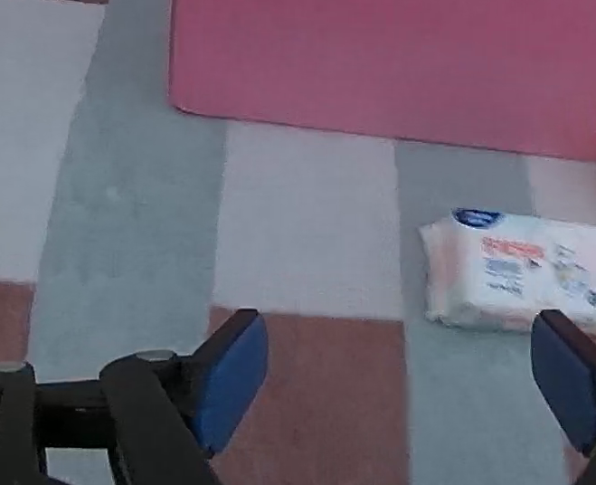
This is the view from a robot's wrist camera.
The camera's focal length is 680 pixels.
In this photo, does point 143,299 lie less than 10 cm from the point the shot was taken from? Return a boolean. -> false
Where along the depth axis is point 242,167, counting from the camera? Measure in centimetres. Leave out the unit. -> 26.6
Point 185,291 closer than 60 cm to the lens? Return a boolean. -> true
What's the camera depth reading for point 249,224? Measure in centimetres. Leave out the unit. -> 25.6
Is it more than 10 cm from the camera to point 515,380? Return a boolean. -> true
